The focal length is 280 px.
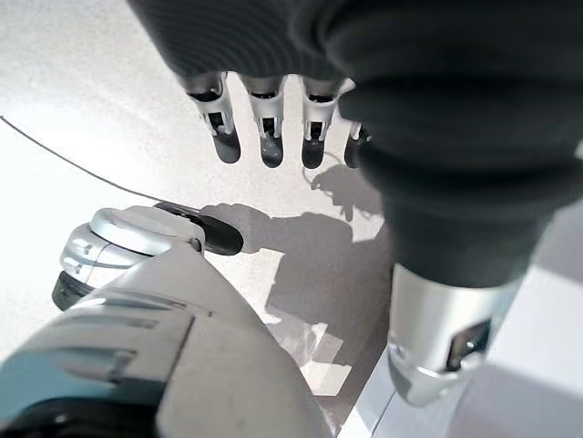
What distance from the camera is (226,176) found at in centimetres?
64.2

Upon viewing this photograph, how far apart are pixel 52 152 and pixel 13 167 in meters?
0.069

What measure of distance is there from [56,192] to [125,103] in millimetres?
216

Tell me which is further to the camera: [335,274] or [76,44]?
[335,274]

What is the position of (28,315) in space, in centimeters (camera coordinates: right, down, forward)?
(-49.9, 14.0, 54.8)

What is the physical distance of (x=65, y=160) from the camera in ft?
1.793

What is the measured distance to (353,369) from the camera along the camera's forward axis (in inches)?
32.40

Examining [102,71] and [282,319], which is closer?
[102,71]

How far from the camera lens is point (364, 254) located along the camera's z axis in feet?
2.587

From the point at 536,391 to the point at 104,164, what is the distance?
0.818 meters

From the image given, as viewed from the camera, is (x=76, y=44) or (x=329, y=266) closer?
(x=76, y=44)

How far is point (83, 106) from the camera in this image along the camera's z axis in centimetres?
54.0

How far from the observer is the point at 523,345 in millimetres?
442

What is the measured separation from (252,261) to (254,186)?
0.608 ft

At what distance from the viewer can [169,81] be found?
57.4 centimetres

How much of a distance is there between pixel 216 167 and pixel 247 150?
0.085 metres

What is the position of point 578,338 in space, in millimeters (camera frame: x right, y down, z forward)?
(402, 132, 389)

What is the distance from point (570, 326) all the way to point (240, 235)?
0.598 metres

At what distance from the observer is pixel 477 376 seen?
18.57 inches

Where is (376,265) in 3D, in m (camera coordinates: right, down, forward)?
(0.257, 0.064, 0.803)

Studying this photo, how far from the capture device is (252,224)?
26.96 inches
